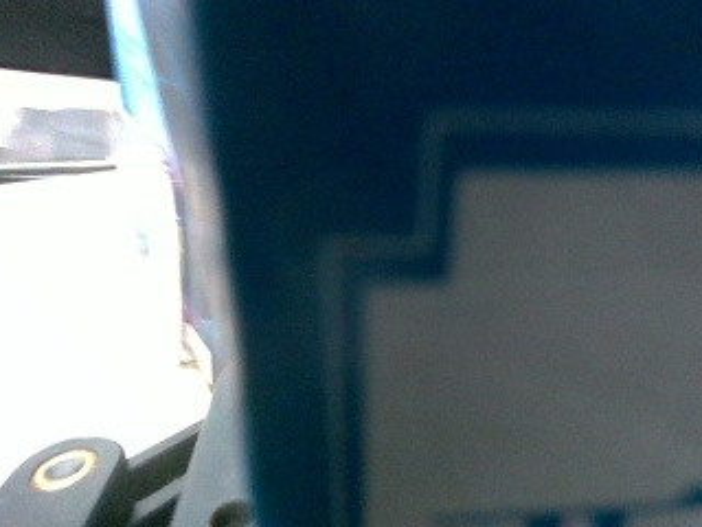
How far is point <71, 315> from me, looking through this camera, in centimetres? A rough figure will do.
Approximately 36 centimetres.
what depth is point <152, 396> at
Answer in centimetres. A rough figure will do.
Approximately 31 centimetres.
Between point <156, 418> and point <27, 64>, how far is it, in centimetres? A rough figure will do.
Approximately 88 centimetres.
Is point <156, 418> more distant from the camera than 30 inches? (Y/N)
N.
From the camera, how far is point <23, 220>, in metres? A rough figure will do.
Approximately 0.44 metres.
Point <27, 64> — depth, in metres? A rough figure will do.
Approximately 0.89 metres.
